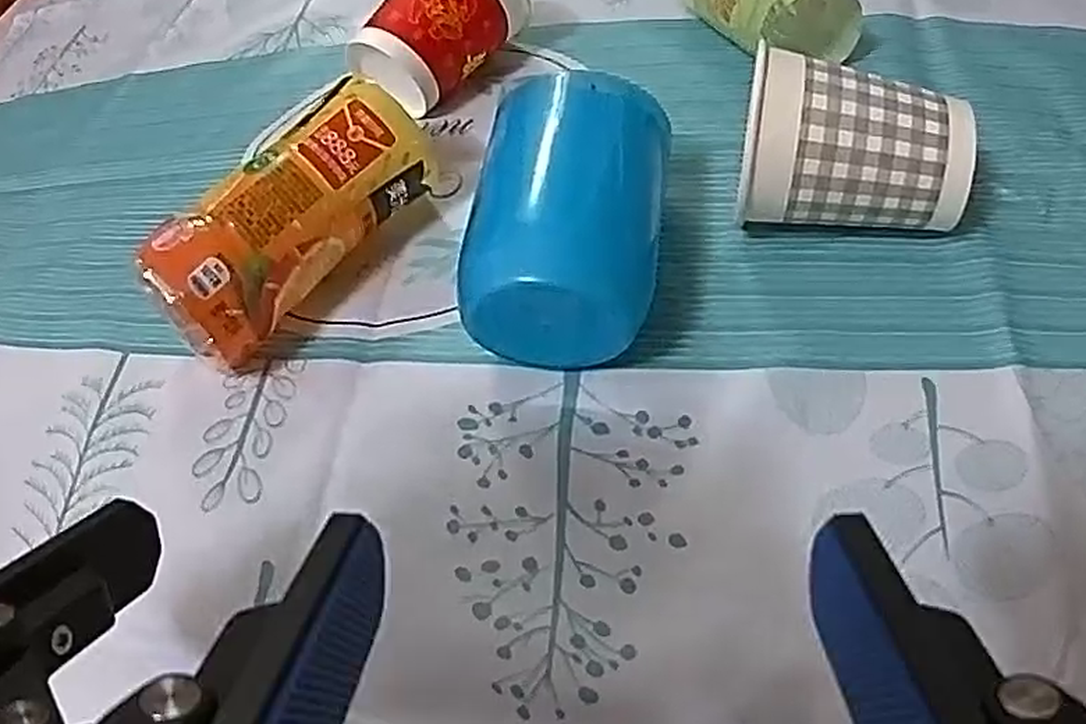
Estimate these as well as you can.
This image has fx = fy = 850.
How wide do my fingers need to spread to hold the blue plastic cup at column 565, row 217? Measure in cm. 6.5 cm.
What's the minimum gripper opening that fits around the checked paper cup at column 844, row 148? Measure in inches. 2.3 in.
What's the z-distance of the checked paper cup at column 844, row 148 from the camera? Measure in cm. 28.9 cm.
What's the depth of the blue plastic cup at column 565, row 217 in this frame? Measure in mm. 281 mm.
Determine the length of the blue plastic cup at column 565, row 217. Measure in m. 0.112 m.
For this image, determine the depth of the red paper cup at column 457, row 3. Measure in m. 0.388 m.
